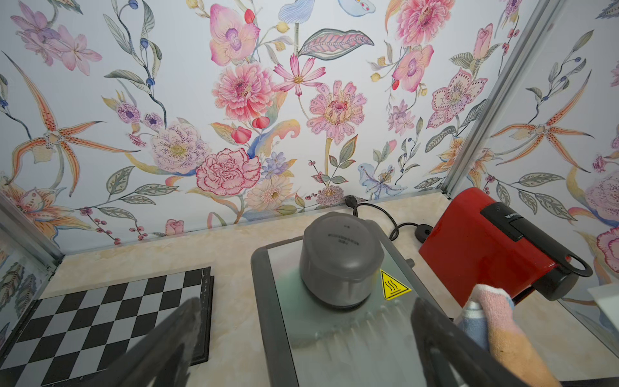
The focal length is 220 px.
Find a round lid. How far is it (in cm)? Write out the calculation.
Location: (345, 250)
Edges: (305, 231), (382, 260)
Apparent size = √((382 - 305)² + (260 - 231)²) = 82 px
Real size ≈ 7.2 cm
Distance = focal length × real size / apparent size = 220 × 7.2 / 82 = 19.3 cm
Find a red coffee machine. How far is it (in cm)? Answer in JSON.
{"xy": [484, 245], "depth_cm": 42.0}
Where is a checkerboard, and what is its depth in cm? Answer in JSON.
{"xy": [78, 329], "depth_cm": 37.7}
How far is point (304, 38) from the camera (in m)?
0.42
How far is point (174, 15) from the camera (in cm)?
35.0
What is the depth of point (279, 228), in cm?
61.7
